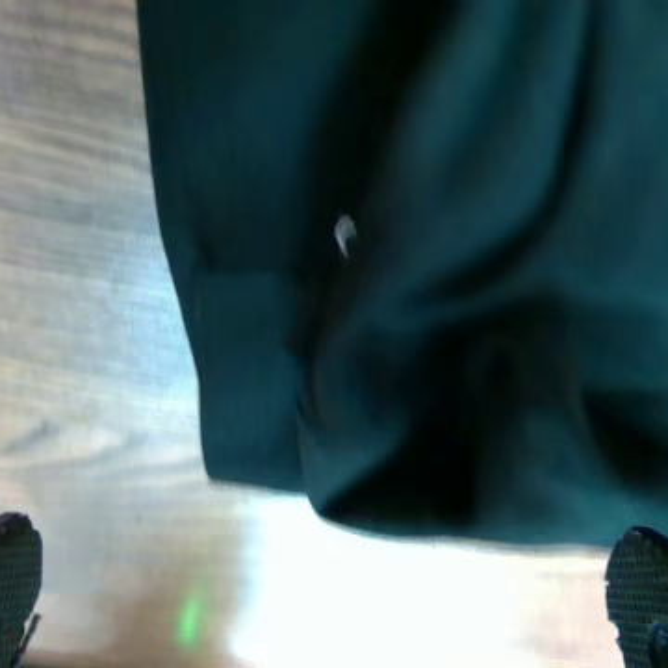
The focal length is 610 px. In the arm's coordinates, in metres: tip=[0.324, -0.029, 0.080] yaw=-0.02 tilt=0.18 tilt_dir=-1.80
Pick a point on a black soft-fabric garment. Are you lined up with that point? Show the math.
Black soft-fabric garment: at (576, 121)
Going straight down, the gripper lands at: (332, 366)
Gap right in the image ~ 0.042 m
Gap up in the image ~ 0.052 m
Image right, in the arm's axes = (cos(yaw), sin(yaw)) = (cos(-0.02), sin(-0.02)) = (1.000, -0.020)
Image up, in the arm's axes = (-sin(yaw), cos(yaw)) = (0.020, 1.000)
Move = gap right * image right + gap up * image up = 0.042 * (1.000, -0.020) + 0.052 * (0.020, 1.000) = (0.043, 0.051) m
New position = tip + move = (0.324, -0.029) + (0.043, 0.051) = (0.367, 0.022) m
Length of the move = sqrt(0.043**2 + 0.051**2) = 0.067 m
Lined up (within 0.02 m)? 0.067 >= 0.02, so no
